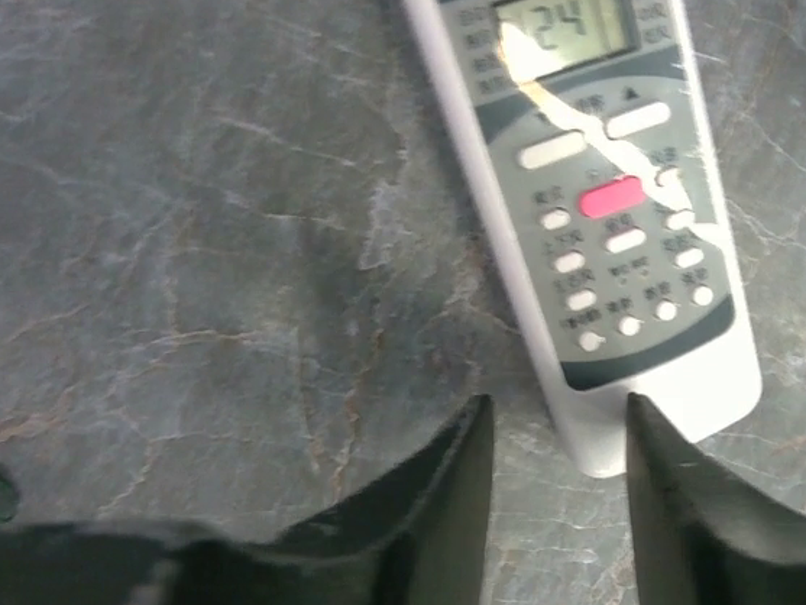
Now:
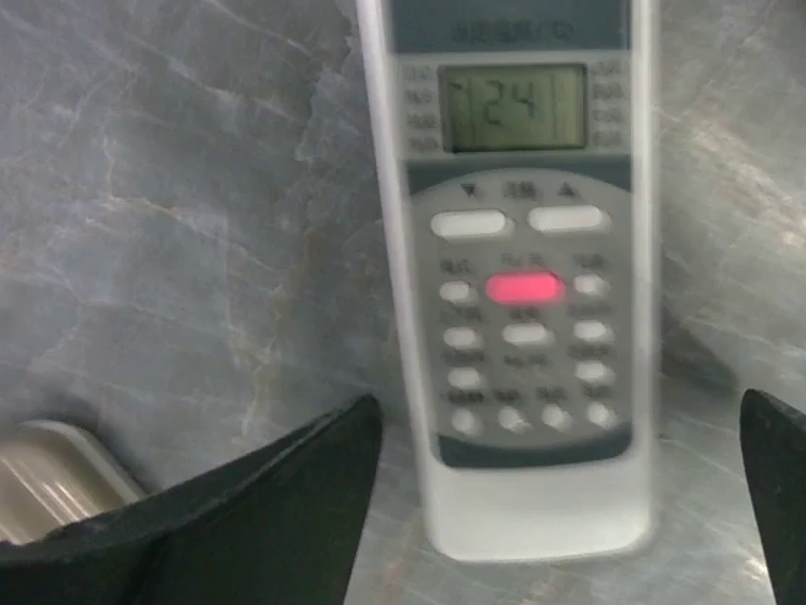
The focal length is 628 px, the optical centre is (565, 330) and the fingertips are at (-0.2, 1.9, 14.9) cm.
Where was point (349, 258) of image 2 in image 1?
[417, 351]
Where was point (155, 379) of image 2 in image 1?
[232, 502]
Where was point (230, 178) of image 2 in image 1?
[295, 297]
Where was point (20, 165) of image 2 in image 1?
[75, 319]
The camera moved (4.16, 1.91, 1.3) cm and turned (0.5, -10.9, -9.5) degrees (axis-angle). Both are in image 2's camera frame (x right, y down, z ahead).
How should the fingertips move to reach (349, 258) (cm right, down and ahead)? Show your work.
Match in image 1: (417, 351)
Lens distortion: small
With the camera's turn undone = (417, 351) rotated by (-0.5, 10.9, 9.5) degrees = (537, 342)
Parallax in x = 537 − 349 = 188 px
Pixels from centre = 537 − 565 = -28 px
Depth = (focal length × move right − pixels from centre × move ahead) ÷ parallax = (628 × 4.16 − (-28) × 1.3) ÷ 188 = (2612.48 − (-36.4)) ÷ 188 = 2648.88 ÷ 188 = 14.1 cm
Right of the camera = (x − centre x) × depth ÷ focal length = (349 − 565) × 14.1 ÷ 628 = -4.8 cm
Down from the camera = (y − centre y) × depth ÷ focal length = (258 − 330) × 14.1 ÷ 628 = -1.6 cm
Offset = (right, down, depth) − fingertips = (-4.8, -1.6, 14.1) − (-0.2, 1.9, 14.9) = (-4.6, -3.5, -0.8) cm
Between the fingers? no
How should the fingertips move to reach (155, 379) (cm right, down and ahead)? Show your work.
Match in image 1: (232, 502)
Lens distortion: small
With the camera's turn undone = (232, 502) rotated by (-0.5, 10.9, 9.5) degrees = (350, 450)
Parallax in x = 350 − 155 = 195 px
Pixels from centre = 350 − 565 = -215 px
Depth = (focal length × move right − pixels from centre × move ahead) ÷ parallax = (628 × 4.16 − (-215) × 1.3) ÷ 195 = (2612.48 − (-279.5)) ÷ 195 = 2891.98 ÷ 195 = 14.8 cm
Right of the camera = (x − centre x) × depth ÷ focal length = (155 − 565) × 14.8 ÷ 628 = -9.7 cm
Down from the camera = (y − centre y) × depth ÷ focal length = (379 − 330) × 14.8 ÷ 628 = 1.2 cm
Offset = (right, down, depth) − fingertips = (-9.7, 1.2, 14.8) − (-0.2, 1.9, 14.9) = (-9.5, -0.7, -0.1) cm
Between the fingers? no
